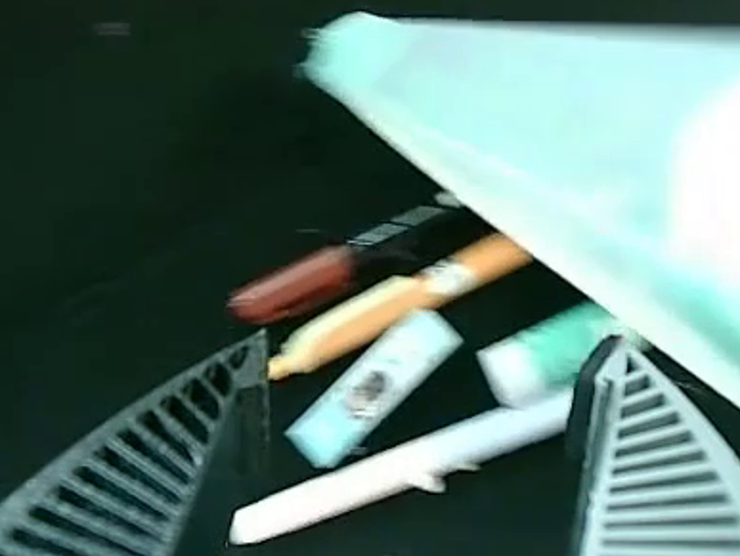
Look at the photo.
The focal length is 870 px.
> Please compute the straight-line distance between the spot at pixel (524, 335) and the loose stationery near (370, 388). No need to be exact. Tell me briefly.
Estimated: 5 cm.
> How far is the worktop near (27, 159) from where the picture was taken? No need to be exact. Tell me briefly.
It's about 30 cm away.
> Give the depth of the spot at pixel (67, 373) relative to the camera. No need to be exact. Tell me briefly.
Roughly 30 cm.
